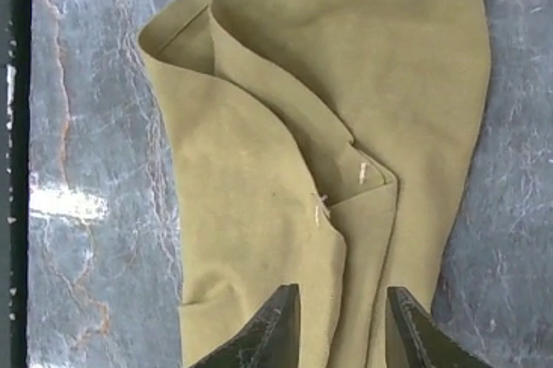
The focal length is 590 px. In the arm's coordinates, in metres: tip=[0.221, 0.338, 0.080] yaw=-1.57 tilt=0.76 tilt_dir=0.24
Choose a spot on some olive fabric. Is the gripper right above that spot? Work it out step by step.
Olive fabric: at (318, 76)
Spot straight below the gripper: (377, 263)
Offset right in the picture ≈ -0.022 m
Offset up in the picture ≈ 0.062 m
Picture right, in the arm's axes = (cos(yaw), sin(yaw)) = (cos(-1.57), sin(-1.57)) = (0.001, -1.000)
Picture up, in the arm's axes = (-sin(yaw), cos(yaw)) = (1.000, 0.001)
Move = offset right × picture right + offset up × picture up = -0.022 × (0.001, -1.000) + 0.062 × (1.000, 0.001) = (0.062, 0.022) m
New position = tip + move = (0.221, 0.338) + (0.062, 0.022) = (0.283, 0.360) m
Length of the move = √(0.062² + 0.022²) = 0.066 m
Lined up (within 0.02 m)? 0.066 ≥ 0.02, so no
